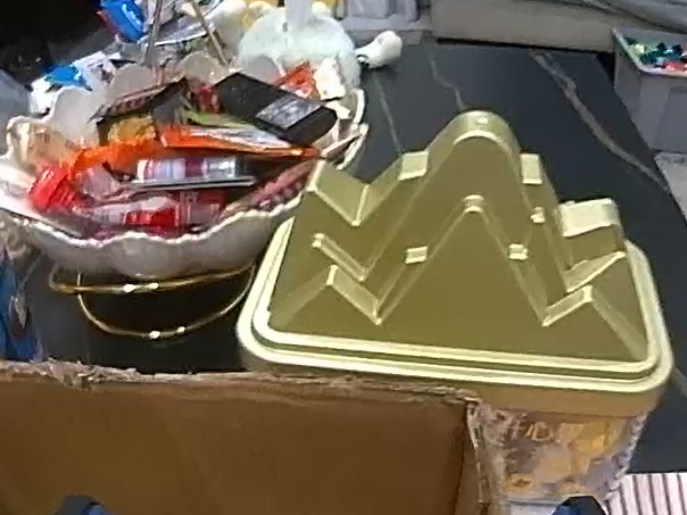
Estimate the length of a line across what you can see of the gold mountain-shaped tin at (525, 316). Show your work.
True span ≈ 19.0 cm
Edges: (301, 203), (663, 386)
Span in the image = sqrt((663 - 301)^2 + (386 - 203)^2) = 406 px
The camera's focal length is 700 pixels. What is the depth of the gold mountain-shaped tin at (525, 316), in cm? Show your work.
Distance from the camera = focal length * true span / span in the image = 700 * 19.0 / 406 = 32.8 cm
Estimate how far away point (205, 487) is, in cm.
27.7
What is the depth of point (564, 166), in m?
0.659
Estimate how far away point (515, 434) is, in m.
0.327
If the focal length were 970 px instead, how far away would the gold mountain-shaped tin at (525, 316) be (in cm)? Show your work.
Distance from the camera = focal length * true span / span in the image = 970 * 19.0 / 406 = 45.4 cm
